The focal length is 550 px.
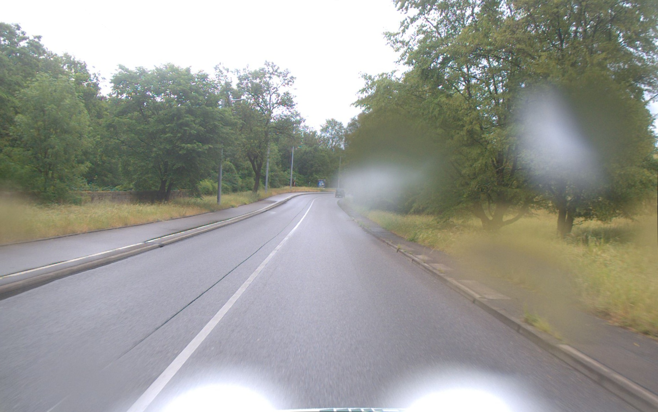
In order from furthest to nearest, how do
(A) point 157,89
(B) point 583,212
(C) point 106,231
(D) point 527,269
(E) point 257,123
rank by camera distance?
(E) point 257,123
(A) point 157,89
(B) point 583,212
(C) point 106,231
(D) point 527,269

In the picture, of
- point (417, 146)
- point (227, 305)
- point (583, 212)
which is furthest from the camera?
point (417, 146)

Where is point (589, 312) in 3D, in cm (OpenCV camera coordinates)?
(358, 146, 777)

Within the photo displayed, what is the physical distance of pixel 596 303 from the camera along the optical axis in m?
7.95

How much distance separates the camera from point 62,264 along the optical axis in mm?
11679

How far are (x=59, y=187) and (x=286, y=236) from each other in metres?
10.5

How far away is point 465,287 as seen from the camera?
9.78 metres

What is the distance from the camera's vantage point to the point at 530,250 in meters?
11.4

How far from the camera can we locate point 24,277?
9684 millimetres

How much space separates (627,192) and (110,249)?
57.9 feet

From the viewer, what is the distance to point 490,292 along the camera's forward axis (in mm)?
9324

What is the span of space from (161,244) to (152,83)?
2439 cm

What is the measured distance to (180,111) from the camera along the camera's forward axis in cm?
3717

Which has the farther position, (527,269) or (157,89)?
(157,89)

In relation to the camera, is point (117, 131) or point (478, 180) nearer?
point (478, 180)

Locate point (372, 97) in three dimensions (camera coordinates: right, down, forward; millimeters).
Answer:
(1808, -4813, 26564)

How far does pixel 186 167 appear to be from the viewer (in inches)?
1506

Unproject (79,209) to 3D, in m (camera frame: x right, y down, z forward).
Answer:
(-10.53, 0.29, 22.85)

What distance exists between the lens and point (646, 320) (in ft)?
22.3

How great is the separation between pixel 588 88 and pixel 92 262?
52.3 ft

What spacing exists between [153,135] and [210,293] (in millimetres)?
31411

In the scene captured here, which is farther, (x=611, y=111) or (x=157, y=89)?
(x=157, y=89)

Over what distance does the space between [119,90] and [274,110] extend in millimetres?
30430
